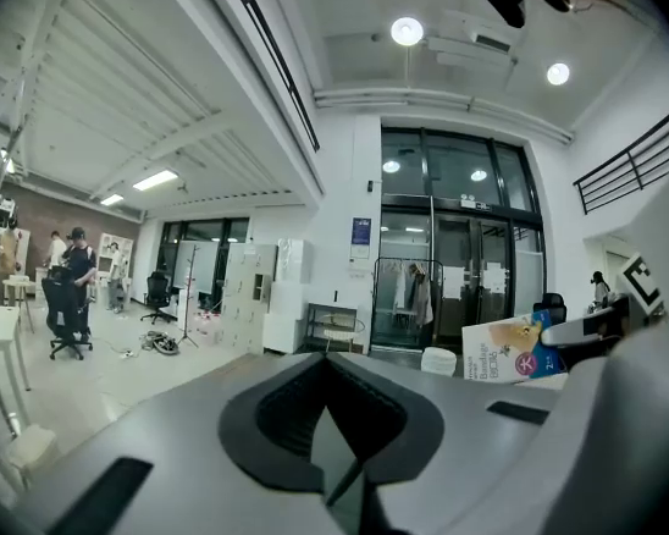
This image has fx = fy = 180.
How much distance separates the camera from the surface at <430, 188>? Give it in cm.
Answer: 295.9 cm
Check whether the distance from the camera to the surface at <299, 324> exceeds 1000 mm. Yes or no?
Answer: yes
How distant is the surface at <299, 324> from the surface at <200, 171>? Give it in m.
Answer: 2.734 m
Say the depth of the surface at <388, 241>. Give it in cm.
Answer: 298.8 cm
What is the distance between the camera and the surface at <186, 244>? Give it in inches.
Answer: 142.9 in
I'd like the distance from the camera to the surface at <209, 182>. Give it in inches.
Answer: 100.6 in
